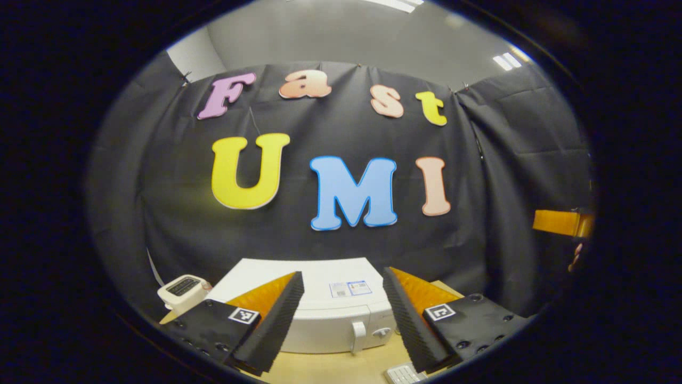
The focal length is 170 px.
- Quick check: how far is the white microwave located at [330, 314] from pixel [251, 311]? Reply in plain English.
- A straight line from the white microwave located at [330, 314] to pixel [251, 311] would be 9.9 inches long.
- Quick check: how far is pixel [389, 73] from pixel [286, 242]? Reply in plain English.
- A straight line from pixel [389, 73] to pixel [286, 242] would be 45.9 inches long.
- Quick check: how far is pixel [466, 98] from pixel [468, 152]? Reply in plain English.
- A straight line from pixel [466, 98] to pixel [468, 152] would be 20.3 inches long.
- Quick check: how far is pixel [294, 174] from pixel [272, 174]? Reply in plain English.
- A straight line from pixel [294, 174] to pixel [272, 174] would be 3.4 inches long.
